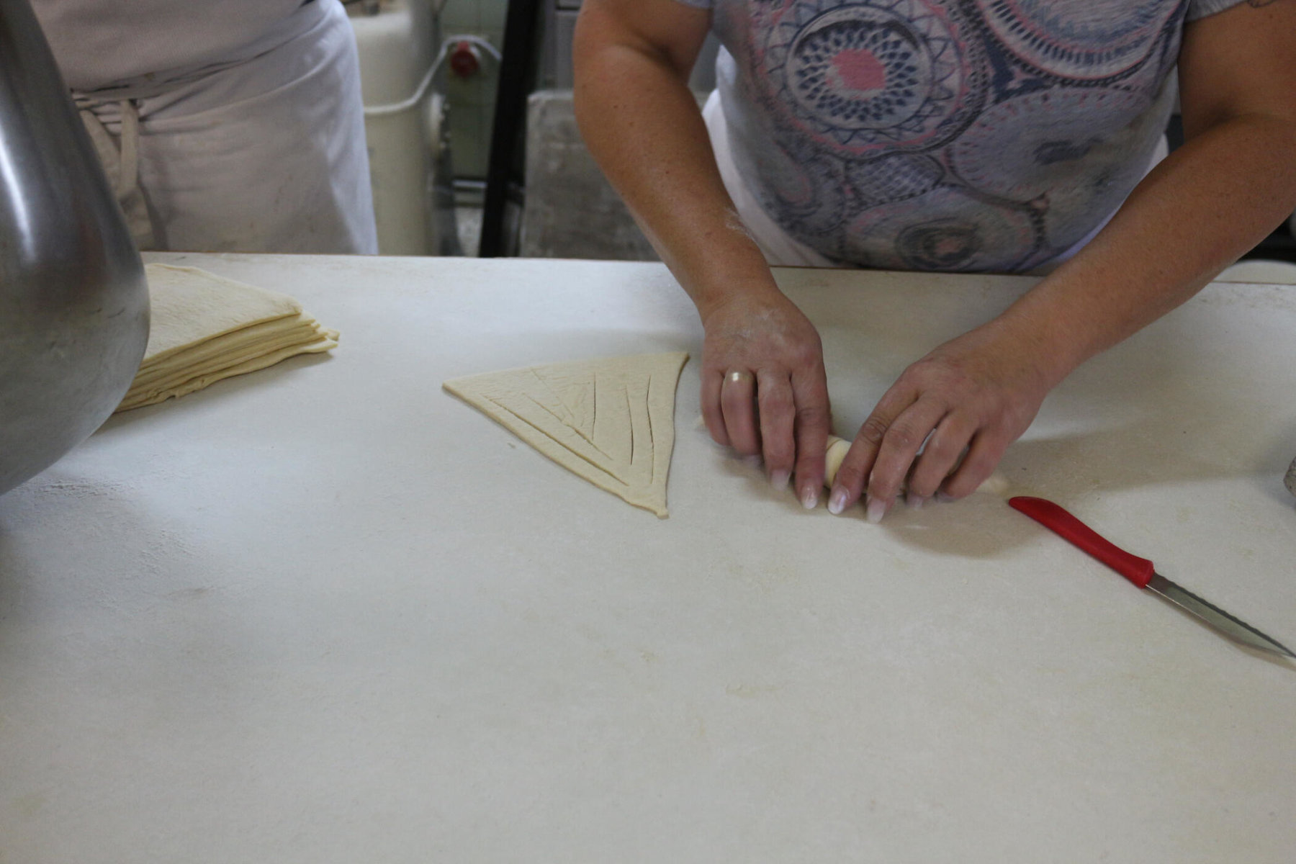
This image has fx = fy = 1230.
Q1. Work out which of point (x=93, y=236) and the triangle of dough is closer to the camera. Reply in plain English.
A1. Of the two, point (x=93, y=236) and the triangle of dough, the one nearest the camera is point (x=93, y=236).

Q2. Camera distance of the stack of dough sheet? I need it in cm. Reply in plain English.
A2. The camera is separated from the stack of dough sheet by 89 cm.

Q3. In this picture, how far from the camera is point (x=489, y=436)? I need it in cm. Reply in plain English.
A3. From the viewpoint of this photo, point (x=489, y=436) is 88 cm away.

Q4. distance from camera to point (x=56, y=240)? I need it in cm. Reply in plain English.
A4. The depth of point (x=56, y=240) is 66 cm.

Q5. Say the depth of the rolled dough croissant. I need it in cm. Reply in plain English.
A5. The camera's distance to the rolled dough croissant comes out to 86 cm.

Q6. Point (x=35, y=75) is how far from the camera? I need it in cm. Reply in plain English.
A6. The distance between the lens and point (x=35, y=75) is 66 cm.

Q7. Roughly how far is the rolled dough croissant @ (x=844, y=447) from the stack of dough sheet @ (x=215, y=332) in the actual scene? I need it in cm. Reply in plain English.
A7. Between the rolled dough croissant @ (x=844, y=447) and the stack of dough sheet @ (x=215, y=332), the distance is 46 cm.

